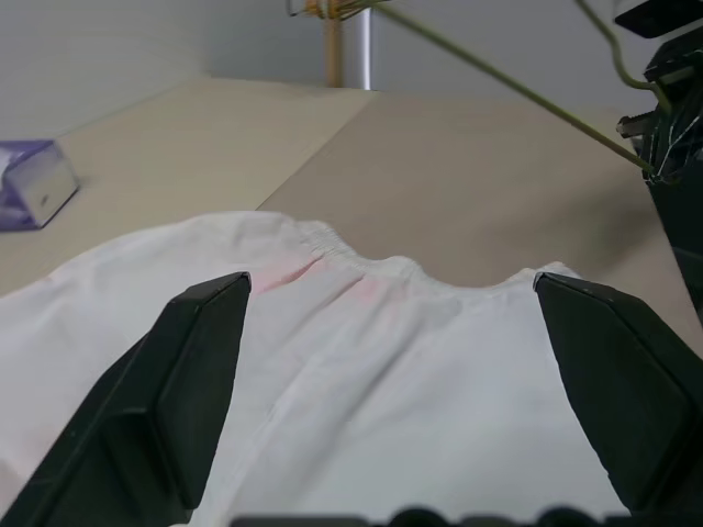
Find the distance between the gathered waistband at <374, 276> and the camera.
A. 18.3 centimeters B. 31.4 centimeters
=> B.
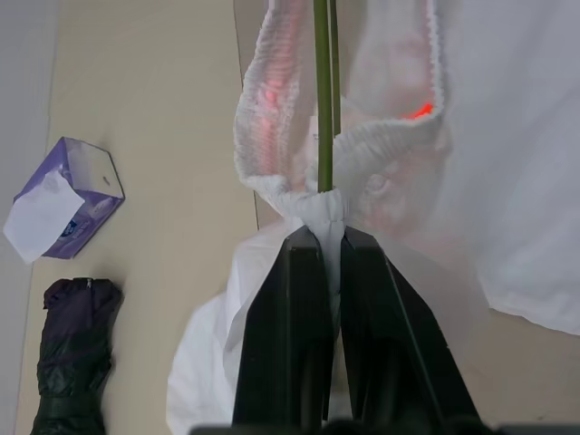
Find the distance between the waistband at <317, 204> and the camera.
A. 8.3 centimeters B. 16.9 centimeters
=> A.
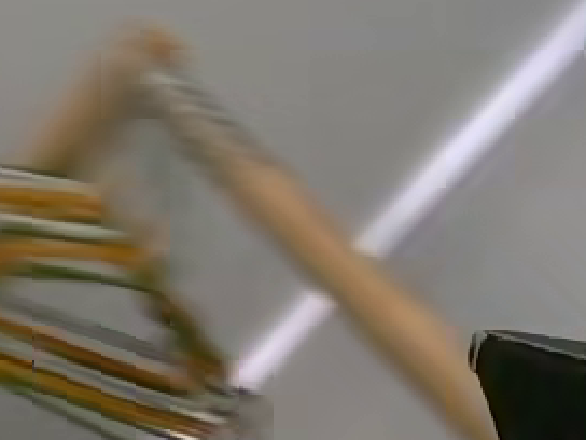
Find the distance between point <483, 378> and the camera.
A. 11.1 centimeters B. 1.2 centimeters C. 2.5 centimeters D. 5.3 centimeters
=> A.
